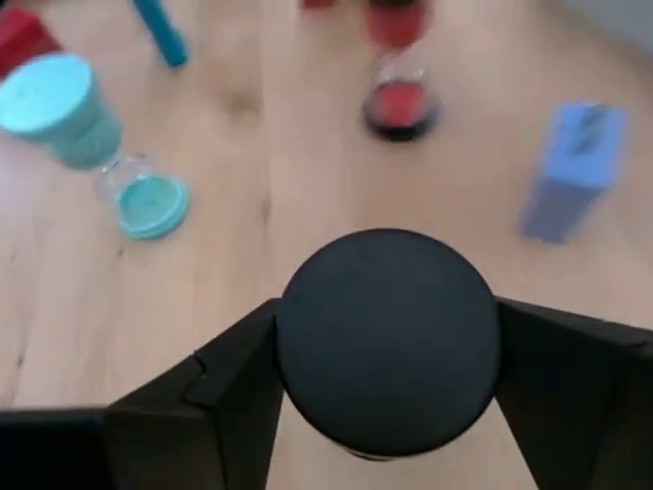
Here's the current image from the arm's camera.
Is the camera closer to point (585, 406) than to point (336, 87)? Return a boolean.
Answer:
True
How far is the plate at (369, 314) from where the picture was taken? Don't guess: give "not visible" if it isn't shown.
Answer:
not visible
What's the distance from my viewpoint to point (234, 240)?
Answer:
256 mm.
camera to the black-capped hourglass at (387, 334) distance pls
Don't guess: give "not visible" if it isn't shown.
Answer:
86 mm.
